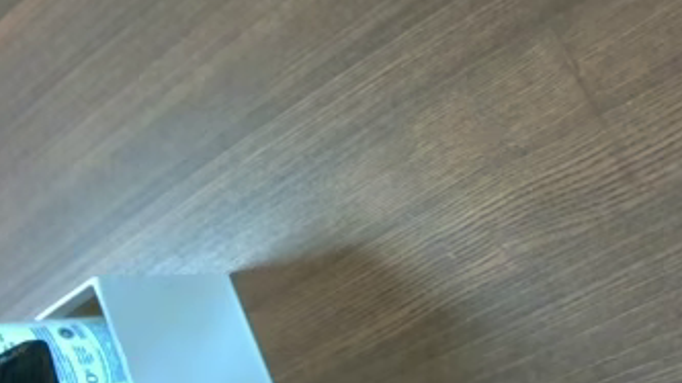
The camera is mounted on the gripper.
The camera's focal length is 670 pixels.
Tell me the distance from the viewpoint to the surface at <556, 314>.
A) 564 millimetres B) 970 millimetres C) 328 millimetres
C
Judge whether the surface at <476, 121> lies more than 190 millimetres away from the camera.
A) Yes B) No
A
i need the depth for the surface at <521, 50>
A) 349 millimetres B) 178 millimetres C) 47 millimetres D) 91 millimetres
A
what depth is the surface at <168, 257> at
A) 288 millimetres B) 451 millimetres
B
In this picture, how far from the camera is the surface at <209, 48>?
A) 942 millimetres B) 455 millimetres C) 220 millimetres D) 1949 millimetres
B
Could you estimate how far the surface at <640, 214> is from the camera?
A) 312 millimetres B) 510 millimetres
A
